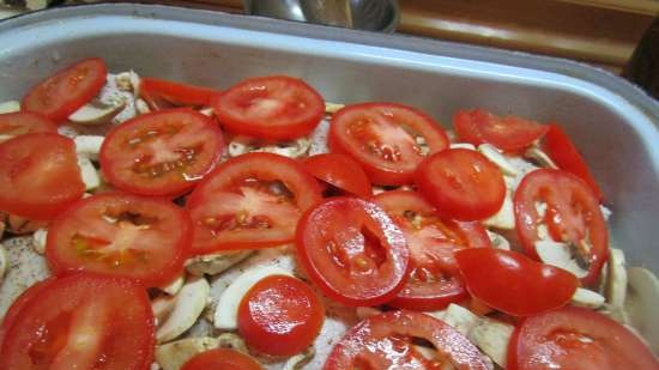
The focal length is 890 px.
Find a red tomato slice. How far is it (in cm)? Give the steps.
Pixel: (398, 346)
Edge pixels: (336, 345), (479, 351)
Span in pixels = sqrt((479 - 336)^2 + (351 - 345)^2) = 143 px
True span ≈ 5.8 cm
Depth = focal length * true span / span in pixels = 890 * 5.8 / 143 = 36.1 cm
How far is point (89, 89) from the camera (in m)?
0.452
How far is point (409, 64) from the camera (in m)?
0.466
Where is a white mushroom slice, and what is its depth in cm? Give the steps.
Pixel: (237, 295)
Edge pixels: (213, 323), (268, 266)
Span in pixels = sqrt((268 - 213)^2 + (323 - 266)^2) = 79 px
True span ≈ 3.4 cm
Depth = focal length * true span / span in pixels = 890 * 3.4 / 79 = 38.3 cm
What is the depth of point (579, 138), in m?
0.470
